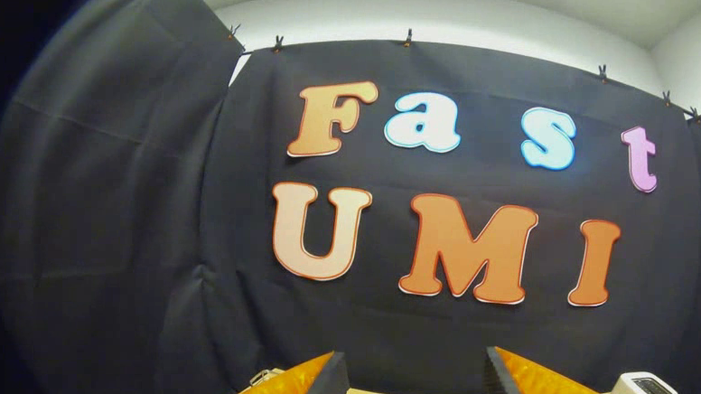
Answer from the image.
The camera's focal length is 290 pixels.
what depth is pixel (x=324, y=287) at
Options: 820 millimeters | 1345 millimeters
820 millimeters
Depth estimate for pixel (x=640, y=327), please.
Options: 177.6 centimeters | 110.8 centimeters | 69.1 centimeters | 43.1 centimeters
43.1 centimeters
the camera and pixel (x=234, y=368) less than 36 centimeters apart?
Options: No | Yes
No
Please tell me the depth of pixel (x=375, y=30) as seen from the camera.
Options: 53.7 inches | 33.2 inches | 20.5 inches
53.7 inches
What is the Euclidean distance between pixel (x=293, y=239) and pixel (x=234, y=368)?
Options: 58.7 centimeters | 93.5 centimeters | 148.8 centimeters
58.7 centimeters
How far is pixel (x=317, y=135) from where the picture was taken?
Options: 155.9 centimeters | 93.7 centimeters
93.7 centimeters
